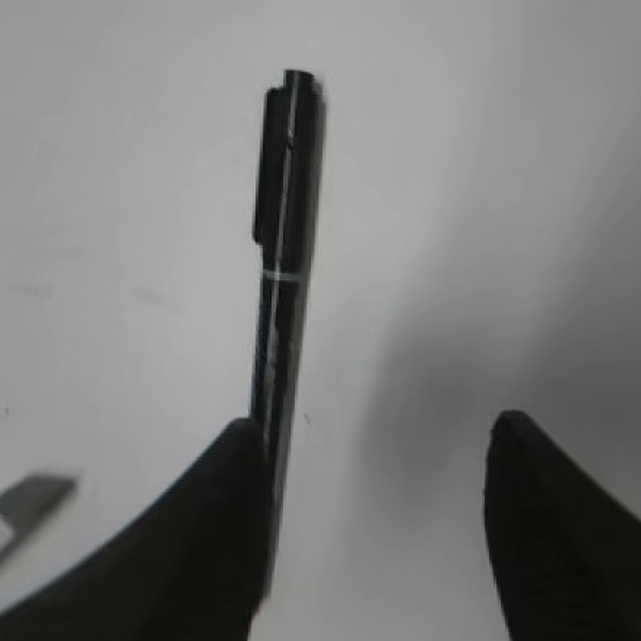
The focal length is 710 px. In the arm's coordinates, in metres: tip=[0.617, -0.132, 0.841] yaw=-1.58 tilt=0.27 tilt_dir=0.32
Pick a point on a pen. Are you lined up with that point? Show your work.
Pen: pixel (286, 190)
Spot straight below the gripper: (393, 395)
Gap right in the picture ≈ -0.023 m
Gap up in the picture ≈ 0.048 m
Picture right, in the arm's axes = (cos(yaw), sin(yaw)) = (cos(-1.58), sin(-1.58)) = (-0.009, -1.000)
Picture up, in the arm's axes = (-sin(yaw), cos(yaw)) = (1.000, -0.009)
Move = gap right × picture right + gap up × picture up = -0.023 × (-0.009, -1.000) + 0.048 × (1.000, -0.009) = (0.048, 0.023) m
Target = tip + move = (0.617, -0.132) + (0.048, 0.023) = (0.665, -0.109) m
Distance to move = √(0.048² + 0.023²) = 0.053 m
Lined up (within 0.02 m)? 0.053 ≥ 0.02, so no
